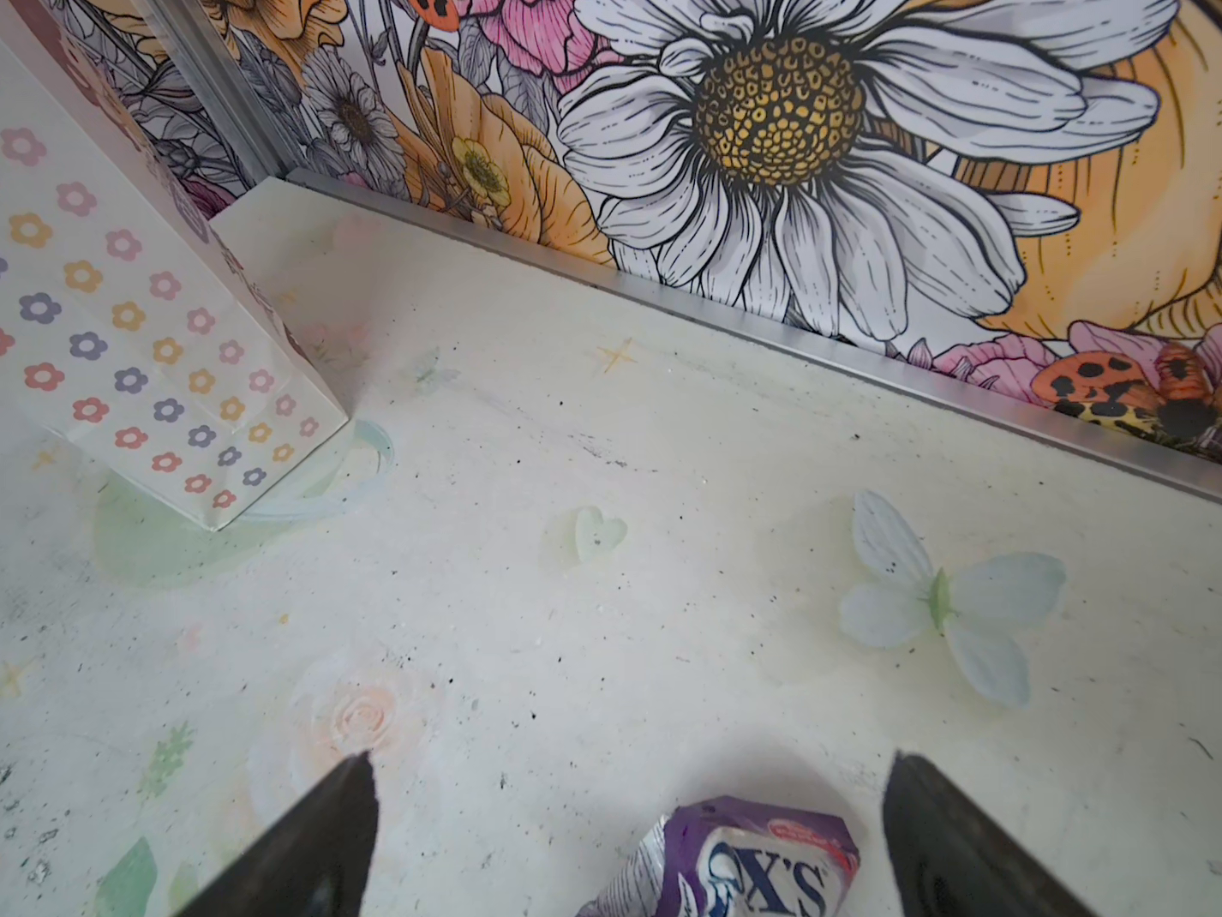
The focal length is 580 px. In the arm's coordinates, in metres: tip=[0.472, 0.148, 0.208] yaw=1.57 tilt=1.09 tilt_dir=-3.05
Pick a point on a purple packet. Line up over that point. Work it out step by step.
Purple packet: pixel (758, 883)
Where the gripper would land: (688, 851)
Gap right in the image ≈ 0.025 m
Gap up in the image ≈ -0.009 m
Image right, in the arm's axes = (cos(yaw), sin(yaw)) = (cos(1.57), sin(1.57)) = (0.001, 1.000)
Image up, in the arm's axes = (-sin(yaw), cos(yaw)) = (-1.000, 0.001)
Move = gap right × image right + gap up × image up = 0.025 × (0.001, 1.000) + (-0.009) × (-1.000, 0.001) = (0.009, 0.025) m
New position = tip + move = (0.472, 0.148) + (0.009, 0.025) = (0.481, 0.173) m
Length of the move = √(0.009² + 0.025²) = 0.027 m
Lined up already (within 0.02 m)? 0.027 ≥ 0.02, so no
